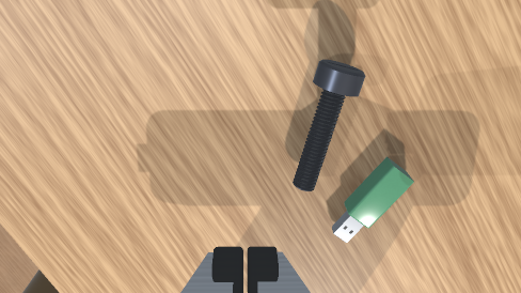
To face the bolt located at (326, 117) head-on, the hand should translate 33 millimetres right and 22 millimetres up.
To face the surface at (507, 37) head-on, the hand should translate 108 millimetres right and 51 millimetres up.
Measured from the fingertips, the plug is 86 millimetres away.
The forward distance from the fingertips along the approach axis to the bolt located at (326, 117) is 61 millimetres.
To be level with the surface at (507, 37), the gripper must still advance 73 millimetres.
